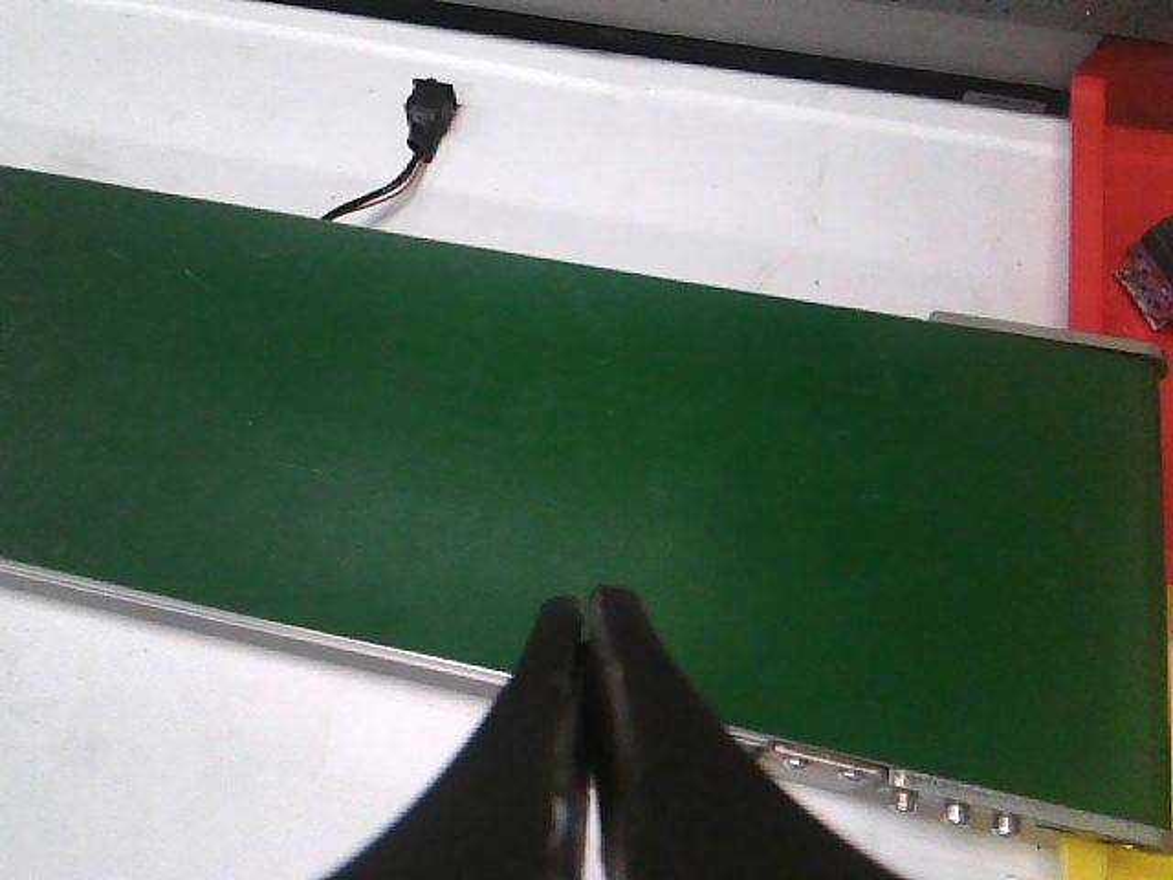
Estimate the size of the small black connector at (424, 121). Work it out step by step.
Actual size ≈ 3.8 cm
Endpoints: (413, 151), (440, 83)
Size in pixels = √((440 - 413)² + (151 - 83)²) = 73 px
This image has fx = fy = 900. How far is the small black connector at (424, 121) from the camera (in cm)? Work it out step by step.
Depth = focal length × actual size / size in pixels = 900 × 3.8 / 73 = 46.8 cm
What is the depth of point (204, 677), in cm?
34.2
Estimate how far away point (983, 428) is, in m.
0.30
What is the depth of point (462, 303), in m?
0.33
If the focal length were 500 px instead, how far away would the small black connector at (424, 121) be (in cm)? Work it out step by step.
Depth = focal length × actual size / size in pixels = 500 × 3.8 / 73 = 26.0 cm
